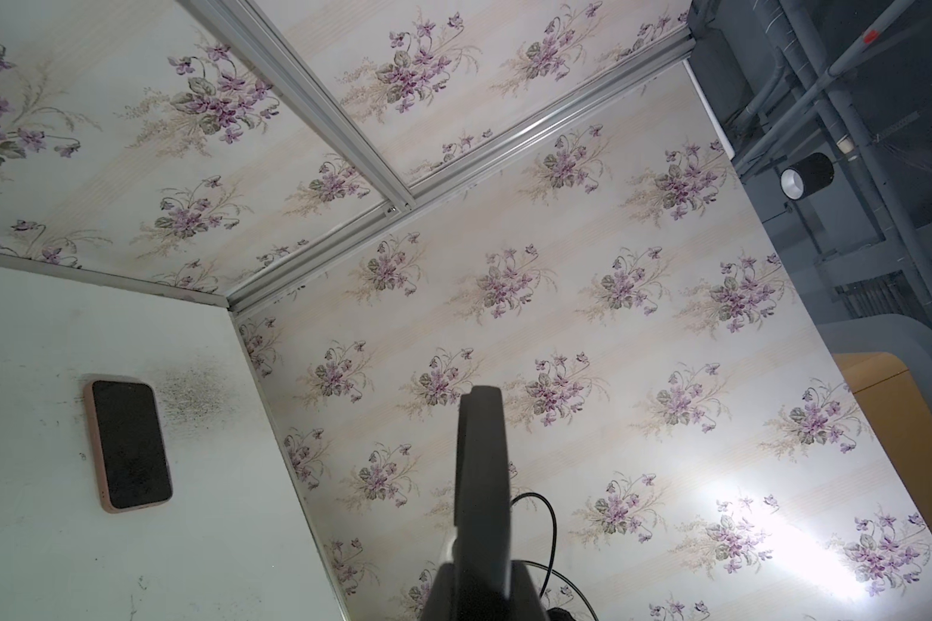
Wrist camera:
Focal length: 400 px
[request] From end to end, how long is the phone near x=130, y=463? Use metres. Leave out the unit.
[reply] 0.149
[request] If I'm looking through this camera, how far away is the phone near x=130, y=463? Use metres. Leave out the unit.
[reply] 0.471
